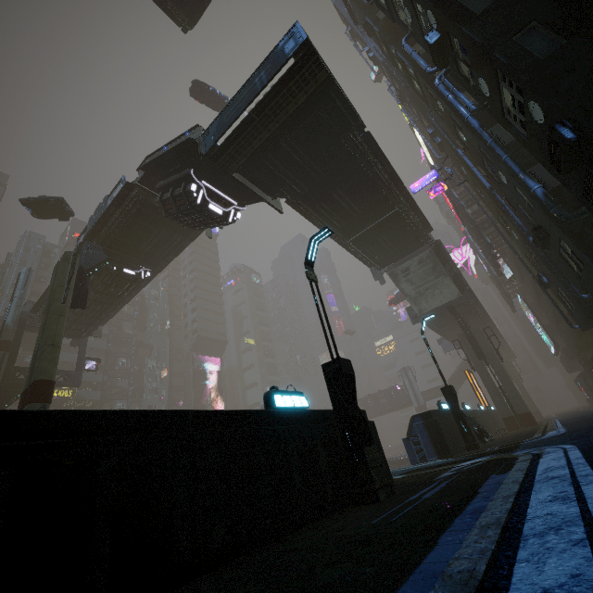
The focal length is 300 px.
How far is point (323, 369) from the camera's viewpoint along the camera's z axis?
741cm

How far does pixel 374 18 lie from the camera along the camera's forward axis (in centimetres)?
2116

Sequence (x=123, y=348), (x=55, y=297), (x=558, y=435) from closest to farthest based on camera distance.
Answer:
1. (x=558, y=435)
2. (x=55, y=297)
3. (x=123, y=348)

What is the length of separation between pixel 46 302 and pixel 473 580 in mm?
21897

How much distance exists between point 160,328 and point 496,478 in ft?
235

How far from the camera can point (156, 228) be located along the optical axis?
20.5 m

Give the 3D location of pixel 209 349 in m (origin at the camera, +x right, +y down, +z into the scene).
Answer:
(-21.26, 13.07, 72.75)

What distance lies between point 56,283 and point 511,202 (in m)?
24.8

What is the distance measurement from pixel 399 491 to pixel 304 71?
1376cm

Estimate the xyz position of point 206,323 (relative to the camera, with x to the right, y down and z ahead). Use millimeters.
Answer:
(-22280, 6741, 73125)

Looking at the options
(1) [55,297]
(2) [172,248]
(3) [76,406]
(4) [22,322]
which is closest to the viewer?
(1) [55,297]

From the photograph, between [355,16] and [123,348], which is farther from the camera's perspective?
[123,348]

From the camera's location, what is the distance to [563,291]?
15344 millimetres

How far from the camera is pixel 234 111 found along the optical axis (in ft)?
40.3

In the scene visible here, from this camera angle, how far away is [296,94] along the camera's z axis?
11797 mm

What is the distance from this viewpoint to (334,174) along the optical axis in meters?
16.2

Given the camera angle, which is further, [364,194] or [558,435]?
[364,194]

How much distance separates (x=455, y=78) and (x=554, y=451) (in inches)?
526

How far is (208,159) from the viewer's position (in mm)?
13516

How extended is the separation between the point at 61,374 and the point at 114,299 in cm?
1186

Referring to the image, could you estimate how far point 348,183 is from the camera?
16.9m

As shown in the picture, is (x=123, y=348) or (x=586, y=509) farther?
(x=123, y=348)

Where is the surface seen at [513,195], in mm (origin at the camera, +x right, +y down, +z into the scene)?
(10059, -4697, 13727)
